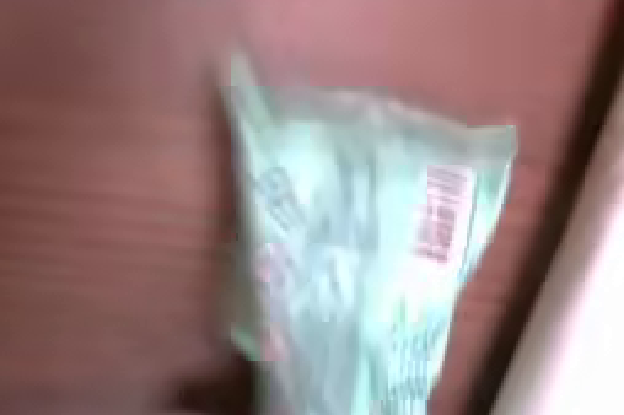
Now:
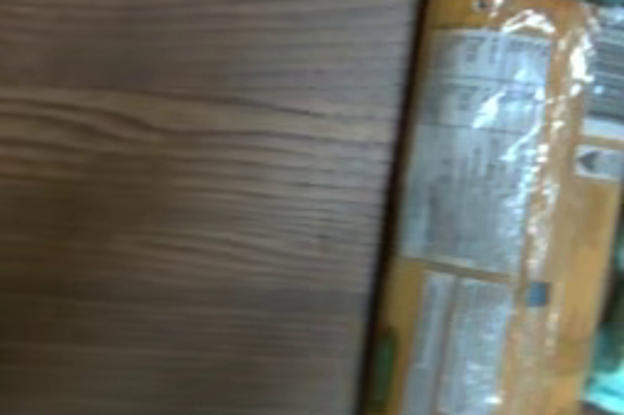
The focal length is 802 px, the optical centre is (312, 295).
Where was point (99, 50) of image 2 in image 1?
out of view
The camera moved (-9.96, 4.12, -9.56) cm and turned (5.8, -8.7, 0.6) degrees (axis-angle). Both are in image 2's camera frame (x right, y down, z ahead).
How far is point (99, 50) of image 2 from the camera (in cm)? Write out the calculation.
Match in image 1: out of view, so can't triangulate
Depth by eye ≈ 29.5 cm
